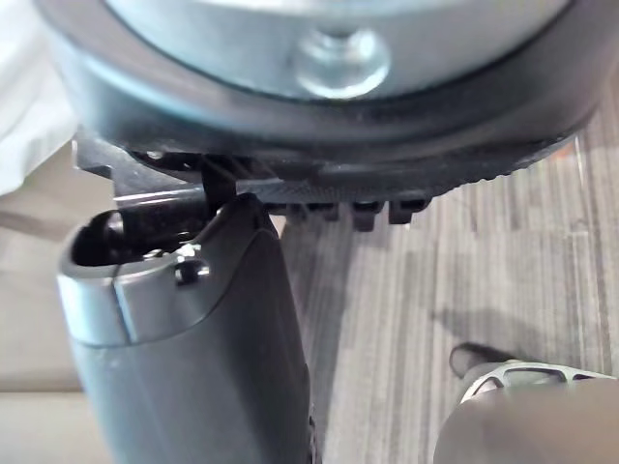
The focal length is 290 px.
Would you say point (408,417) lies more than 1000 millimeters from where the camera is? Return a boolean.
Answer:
false
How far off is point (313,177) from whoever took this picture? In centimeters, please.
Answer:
Roughly 7.0 centimeters.
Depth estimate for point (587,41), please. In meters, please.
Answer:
Looks like 0.046 meters.
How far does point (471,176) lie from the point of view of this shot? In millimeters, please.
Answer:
Approximately 69 millimeters.
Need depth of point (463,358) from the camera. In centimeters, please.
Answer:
Approximately 53.1 centimeters.
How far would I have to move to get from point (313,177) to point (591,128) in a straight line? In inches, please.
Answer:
Around 29.5 inches.
